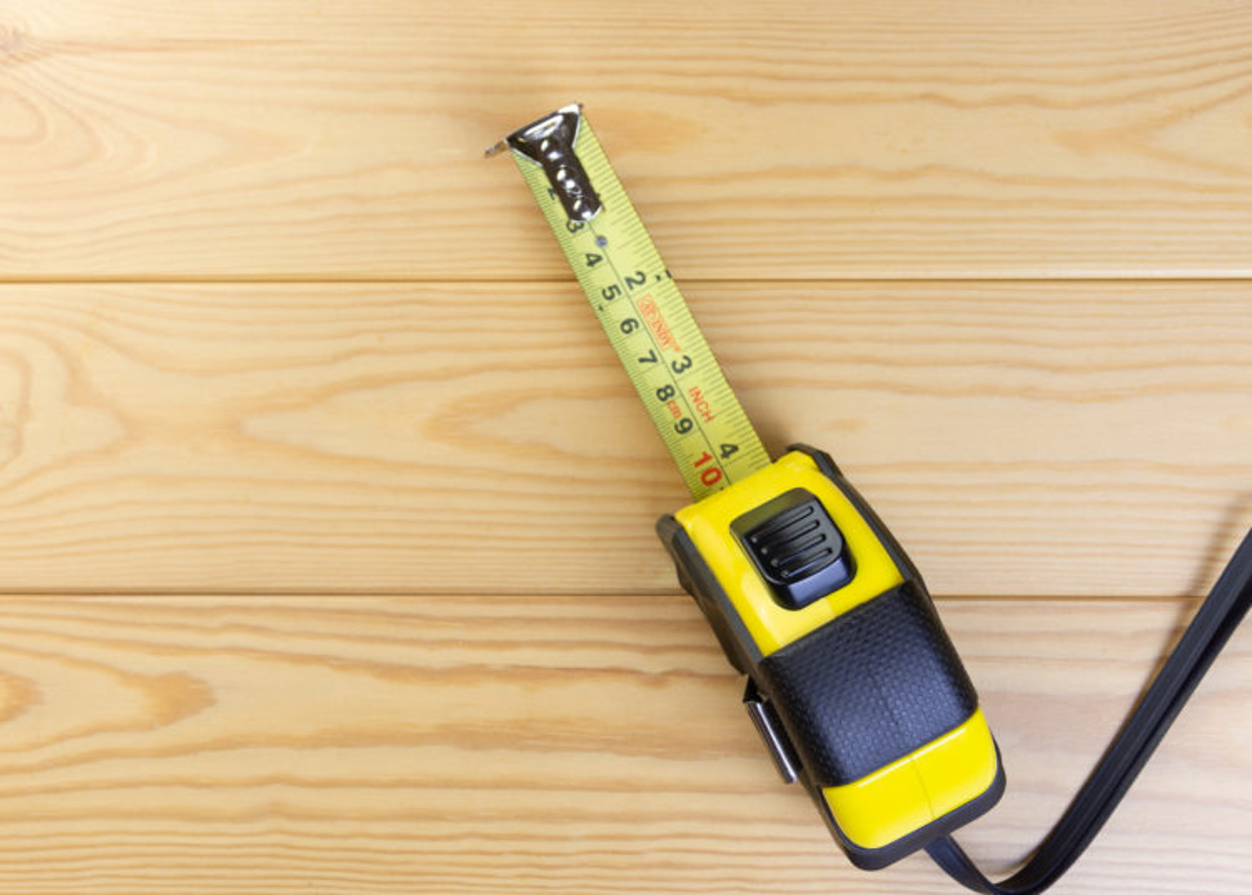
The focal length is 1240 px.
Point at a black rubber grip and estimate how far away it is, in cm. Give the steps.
Position in the image: (868, 687)
Opposite edges: (787, 730), (950, 643)
Size in the image = √((950 - 787)² + (730 - 643)²) = 185 px
Actual size ≈ 4.0 cm
Depth = focal length · actual size / size in the image = 1240 · 4.0 / 185 = 26.8 cm
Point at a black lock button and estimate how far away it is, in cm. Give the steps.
Position in the image: (795, 548)
Opposite edges: (762, 505), (832, 591)
Size in the image = √((832 - 762)² + (591 - 505)²) = 111 px
Actual size ≈ 2.4 cm
Depth = focal length · actual size / size in the image = 1240 · 2.4 / 111 = 26.8 cm
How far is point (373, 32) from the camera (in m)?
0.315
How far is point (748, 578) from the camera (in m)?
0.268
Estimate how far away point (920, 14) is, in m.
0.315
